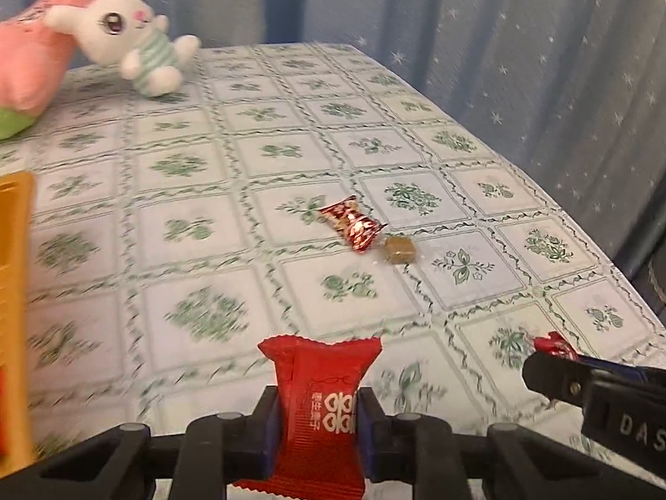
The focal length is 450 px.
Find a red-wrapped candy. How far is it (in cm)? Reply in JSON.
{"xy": [344, 214], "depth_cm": 34.7}
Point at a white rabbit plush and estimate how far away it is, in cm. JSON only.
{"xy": [116, 28], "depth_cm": 40.1}
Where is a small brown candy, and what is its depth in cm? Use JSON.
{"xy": [400, 249], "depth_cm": 33.2}
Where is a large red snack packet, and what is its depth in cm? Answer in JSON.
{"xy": [318, 375], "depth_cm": 14.8}
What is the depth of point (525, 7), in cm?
67.0
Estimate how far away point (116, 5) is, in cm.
39.7
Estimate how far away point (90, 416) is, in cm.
22.4
